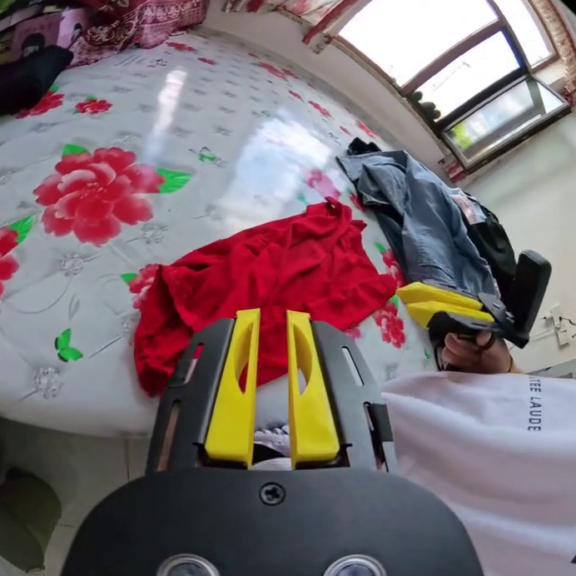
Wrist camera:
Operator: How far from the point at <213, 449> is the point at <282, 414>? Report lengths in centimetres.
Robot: 27.4 centimetres
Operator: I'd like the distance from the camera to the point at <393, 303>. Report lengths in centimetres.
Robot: 60.0 centimetres
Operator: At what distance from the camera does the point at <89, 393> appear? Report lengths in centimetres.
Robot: 17.4 centimetres
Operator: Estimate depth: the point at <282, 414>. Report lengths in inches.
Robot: 11.6 inches
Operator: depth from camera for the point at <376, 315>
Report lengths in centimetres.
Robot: 53.1 centimetres
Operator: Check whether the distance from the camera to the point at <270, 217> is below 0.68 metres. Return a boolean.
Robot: true
